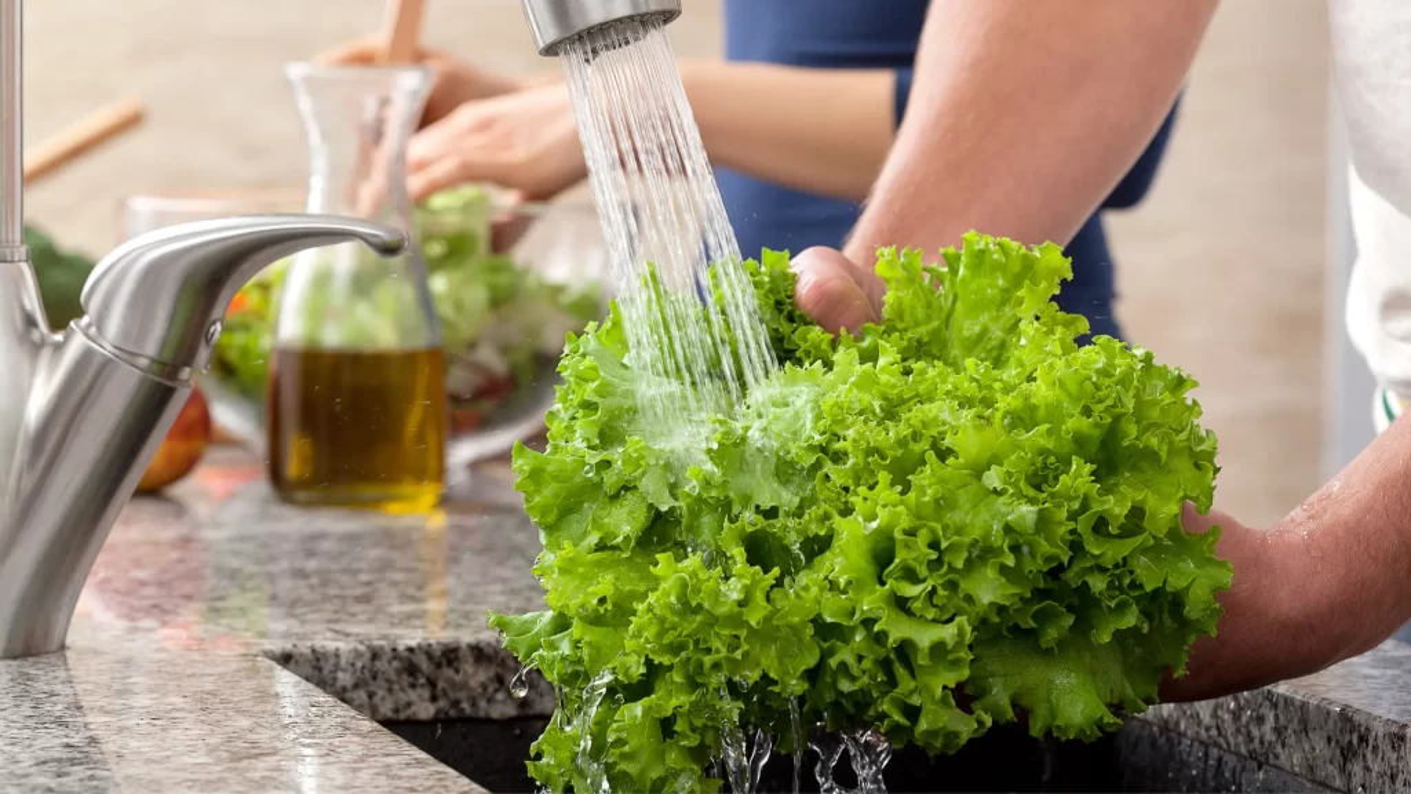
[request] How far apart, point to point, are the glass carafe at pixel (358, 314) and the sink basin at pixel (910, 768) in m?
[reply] 0.42 m
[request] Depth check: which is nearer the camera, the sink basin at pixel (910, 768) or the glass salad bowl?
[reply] The sink basin
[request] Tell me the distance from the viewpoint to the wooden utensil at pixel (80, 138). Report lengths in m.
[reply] 1.67 m
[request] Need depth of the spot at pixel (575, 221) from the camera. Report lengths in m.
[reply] 1.50 m
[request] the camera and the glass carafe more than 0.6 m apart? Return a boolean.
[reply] True
